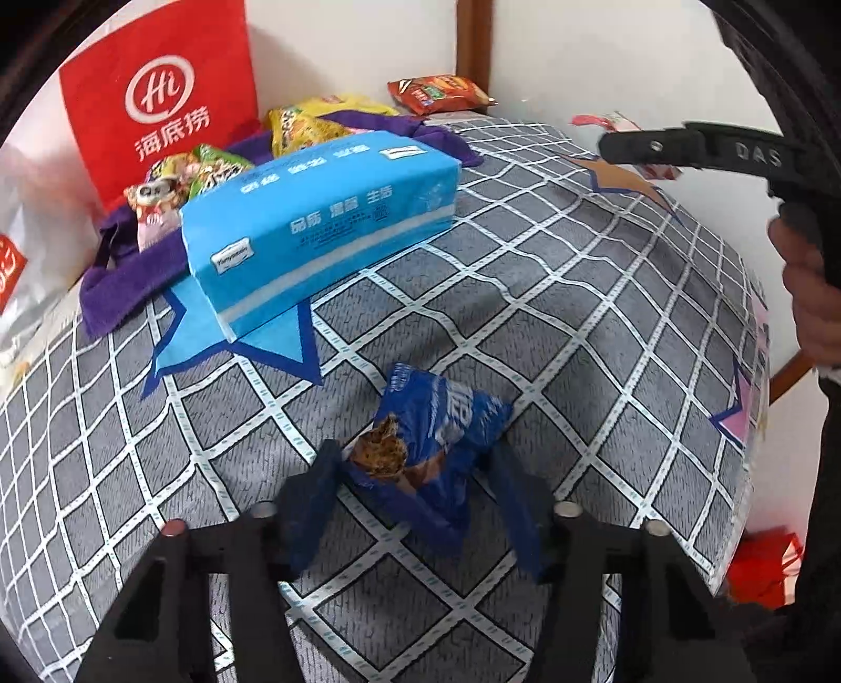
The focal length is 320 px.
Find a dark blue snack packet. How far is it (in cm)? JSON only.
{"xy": [433, 425], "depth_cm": 10.7}
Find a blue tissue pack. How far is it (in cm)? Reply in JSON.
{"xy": [316, 214], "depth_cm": 13.4}
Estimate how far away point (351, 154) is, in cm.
15.5
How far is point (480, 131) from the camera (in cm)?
34.5
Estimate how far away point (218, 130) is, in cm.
25.3
